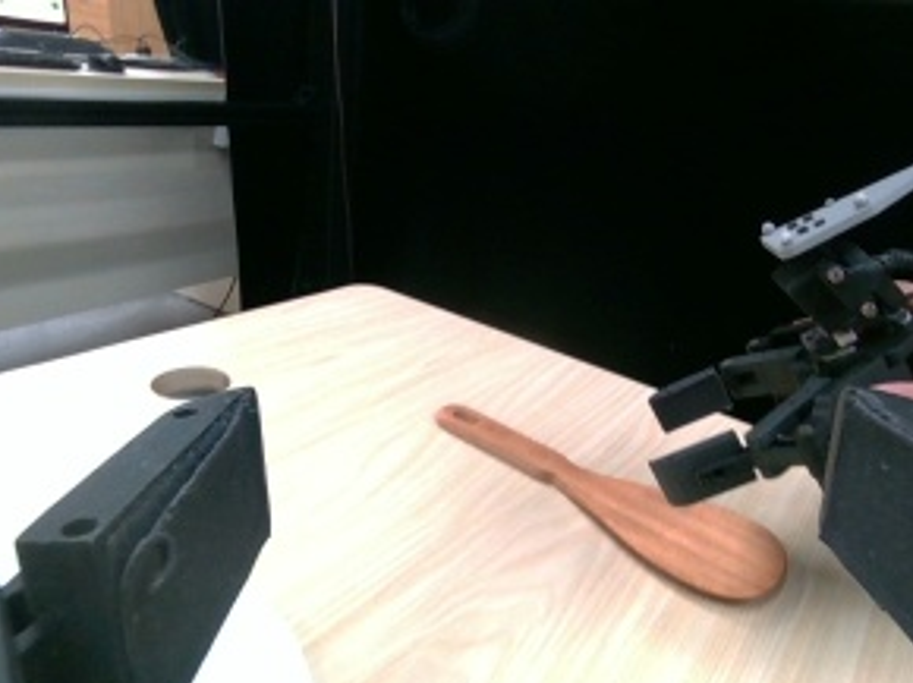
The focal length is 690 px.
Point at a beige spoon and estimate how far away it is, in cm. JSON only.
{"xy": [703, 542], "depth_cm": 35.3}
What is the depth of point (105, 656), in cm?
6.4
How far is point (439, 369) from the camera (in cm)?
51.7
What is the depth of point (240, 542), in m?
0.089
